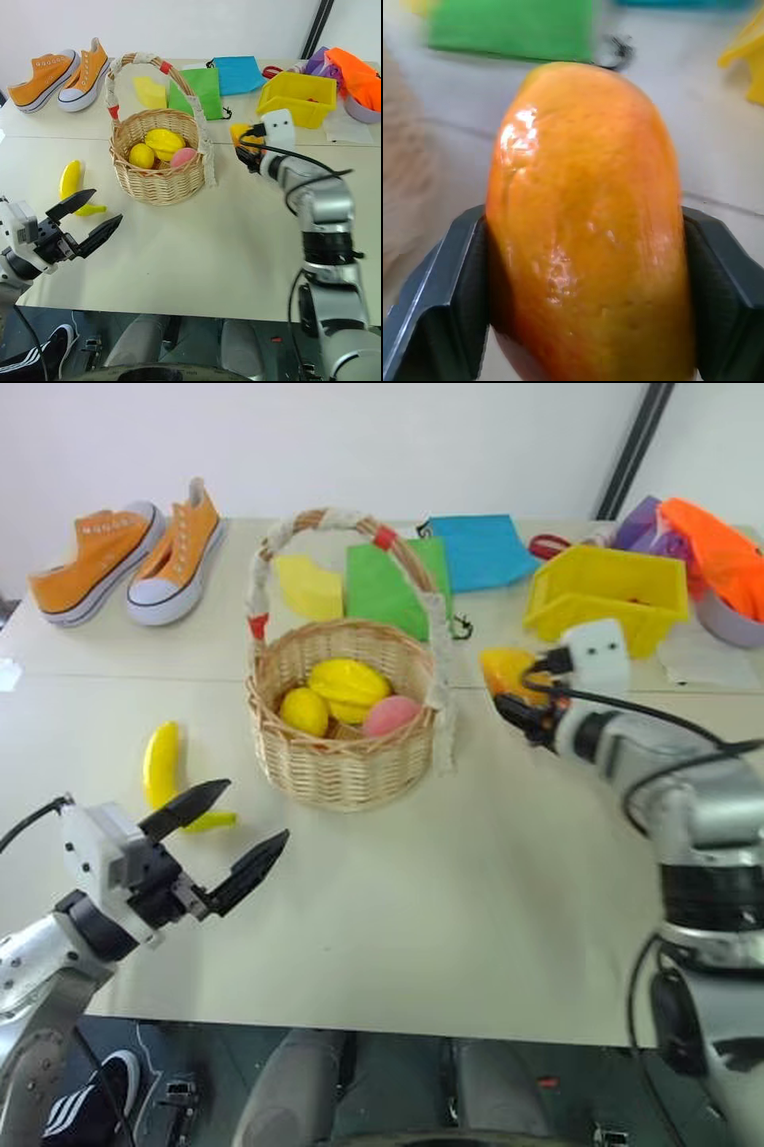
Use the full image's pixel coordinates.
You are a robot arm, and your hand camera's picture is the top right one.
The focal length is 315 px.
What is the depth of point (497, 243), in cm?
7.0
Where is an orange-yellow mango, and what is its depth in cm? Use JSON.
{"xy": [587, 215], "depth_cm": 6.3}
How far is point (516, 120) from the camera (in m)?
0.078
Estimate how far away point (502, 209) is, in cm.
6.9
